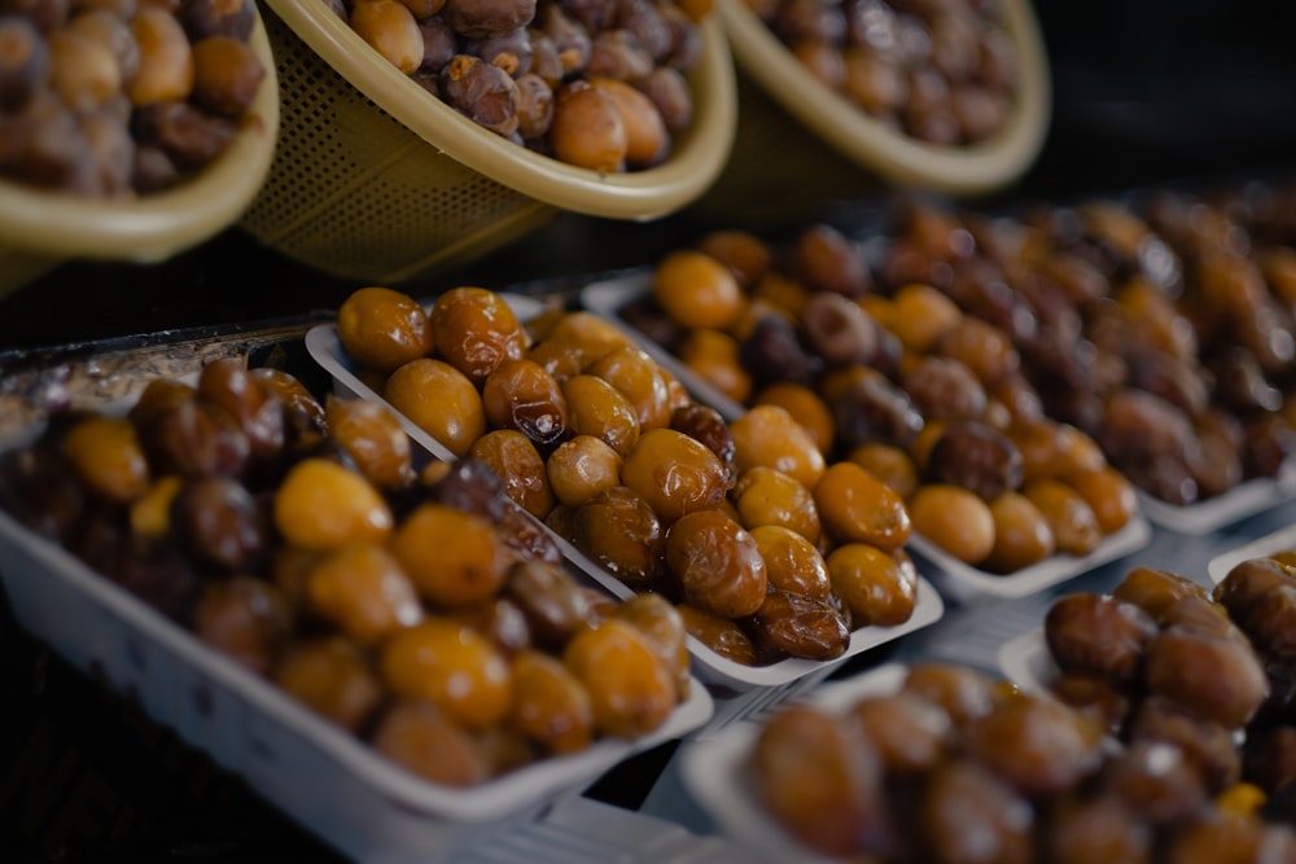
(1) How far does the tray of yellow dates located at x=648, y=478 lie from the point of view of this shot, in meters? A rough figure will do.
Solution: 0.46m
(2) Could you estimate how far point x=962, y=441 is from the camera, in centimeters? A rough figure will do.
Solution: 52cm
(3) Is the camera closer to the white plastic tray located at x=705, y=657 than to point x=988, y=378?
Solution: Yes
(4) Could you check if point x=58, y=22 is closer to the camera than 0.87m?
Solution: Yes
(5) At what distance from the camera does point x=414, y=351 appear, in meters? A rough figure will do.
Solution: 0.47m
